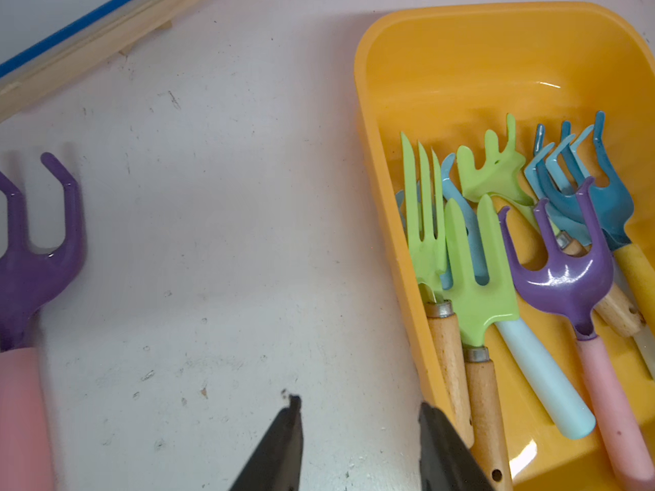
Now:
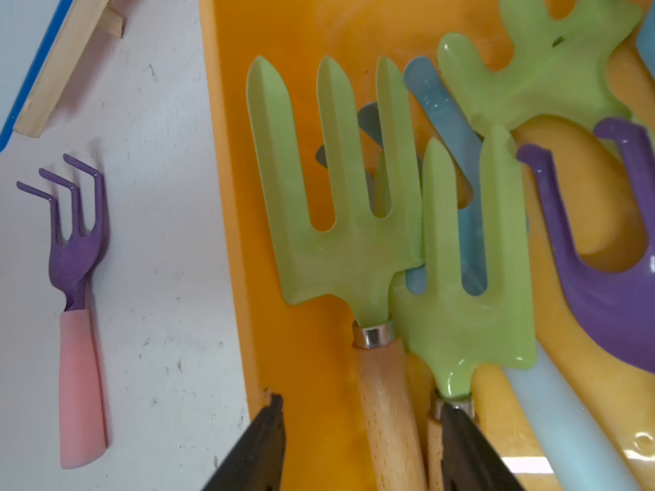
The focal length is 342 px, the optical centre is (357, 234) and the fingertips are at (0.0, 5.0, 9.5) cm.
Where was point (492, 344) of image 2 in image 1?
[496, 310]
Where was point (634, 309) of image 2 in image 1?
[547, 285]
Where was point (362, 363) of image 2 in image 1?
[441, 327]
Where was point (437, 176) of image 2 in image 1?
[456, 219]
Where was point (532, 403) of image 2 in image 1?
[513, 339]
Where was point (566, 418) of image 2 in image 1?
[530, 342]
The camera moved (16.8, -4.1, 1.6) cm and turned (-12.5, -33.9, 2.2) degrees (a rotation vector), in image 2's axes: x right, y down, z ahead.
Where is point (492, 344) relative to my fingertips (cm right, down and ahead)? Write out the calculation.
In image 1: (496, 310)
Lens distortion: small
With the camera's turn undone = (496, 310) rotated by (12.5, 33.9, -2.2) degrees = (855, 241)
Parallax in x = 855 − 492 = 363 px
Pixels from centre = 855 − 357 = 498 px
Depth = (focal length × move right − pixels from centre × move ahead) / parallax = (342 × 16.8 − 498 × 1.6) / 363 = (5745.6 − 796.8) / 363 = 4948.8 / 363 = 13.6 cm
Right of the camera ≈ 5.4 cm
Down from the camera ≈ 4.1 cm
From the fingertips = (right, down, depth) − fingertips = (5.4, 4.1, 13.6) − (0.0, 5.0, 9.5) = (5.4, -0.9, 4.1) cm
Is that point where the fingertips would close? no
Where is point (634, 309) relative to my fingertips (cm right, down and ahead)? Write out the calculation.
In image 1: (547, 285)
Lens distortion: small
With the camera's turn undone = (547, 285) rotated by (12.5, 33.9, -2.2) degrees = (1022, 199)
Parallax in x = 1022 − 634 = 388 px
Pixels from centre = 1022 − 357 = 665 px
Depth = (focal length × move right − pixels from centre × move ahead) / parallax = (342 × 16.8 − 665 × 1.6) / 388 = (5745.6 − 1064) / 388 = 4681.6 / 388 = 12.1 cm
Right of the camera ≈ 9.8 cm
Down from the camera ≈ 2.5 cm
From the fingertips = (right, down, depth) − fingertips = (9.8, 2.5, 12.1) − (0.0, 5.0, 9.5) = (9.8, -2.5, 2.6) cm
Is that point where the fingertips would close? no
